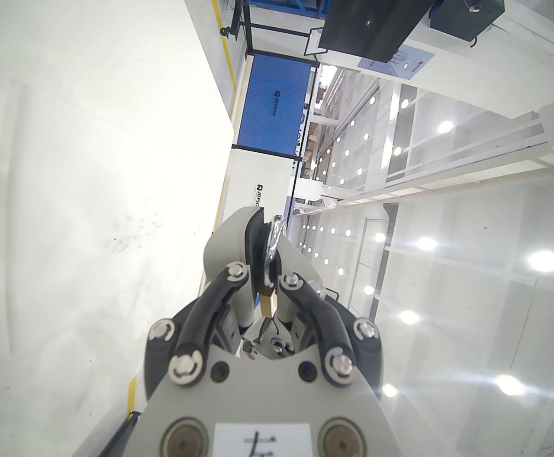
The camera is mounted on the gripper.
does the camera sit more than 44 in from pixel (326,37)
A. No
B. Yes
B
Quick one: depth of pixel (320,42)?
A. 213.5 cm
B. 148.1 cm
A
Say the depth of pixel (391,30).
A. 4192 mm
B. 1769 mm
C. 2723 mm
B
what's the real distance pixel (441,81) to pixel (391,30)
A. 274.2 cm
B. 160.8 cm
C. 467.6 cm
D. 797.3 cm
B
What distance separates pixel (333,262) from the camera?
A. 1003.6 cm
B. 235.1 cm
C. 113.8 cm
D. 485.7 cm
A
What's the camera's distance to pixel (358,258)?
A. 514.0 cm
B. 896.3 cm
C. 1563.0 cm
B
